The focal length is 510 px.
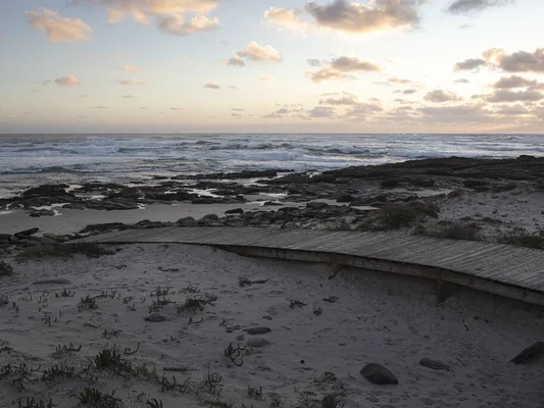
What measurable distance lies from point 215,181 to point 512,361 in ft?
75.9

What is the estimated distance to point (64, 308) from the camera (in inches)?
244

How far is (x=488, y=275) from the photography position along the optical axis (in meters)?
6.03

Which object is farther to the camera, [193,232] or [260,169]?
[260,169]

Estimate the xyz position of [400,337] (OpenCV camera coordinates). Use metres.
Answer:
(1.48, 1.54, 5.88)

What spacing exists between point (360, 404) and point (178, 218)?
38.5ft

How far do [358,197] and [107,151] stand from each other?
4460 cm

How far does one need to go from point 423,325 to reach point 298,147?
64.6 m

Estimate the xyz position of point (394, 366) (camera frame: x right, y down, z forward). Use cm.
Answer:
(124, 164, 515)

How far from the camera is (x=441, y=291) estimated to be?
6577mm

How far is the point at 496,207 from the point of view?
44.0 ft

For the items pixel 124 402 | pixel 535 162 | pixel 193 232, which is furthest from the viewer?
pixel 535 162

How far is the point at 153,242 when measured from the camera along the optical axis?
9865 mm

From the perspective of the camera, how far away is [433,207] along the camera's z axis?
12.9 m

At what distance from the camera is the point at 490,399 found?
4.60 m

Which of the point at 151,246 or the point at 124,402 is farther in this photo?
the point at 151,246

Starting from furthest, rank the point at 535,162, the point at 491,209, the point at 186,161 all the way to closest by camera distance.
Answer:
the point at 186,161
the point at 535,162
the point at 491,209

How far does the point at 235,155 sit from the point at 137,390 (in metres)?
50.9

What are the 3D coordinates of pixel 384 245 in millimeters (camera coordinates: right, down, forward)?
(1755, 646, 7984)

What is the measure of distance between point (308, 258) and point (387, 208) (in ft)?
13.8

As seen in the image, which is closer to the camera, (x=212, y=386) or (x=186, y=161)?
(x=212, y=386)

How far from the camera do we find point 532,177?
24.5 metres

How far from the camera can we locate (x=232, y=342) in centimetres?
547
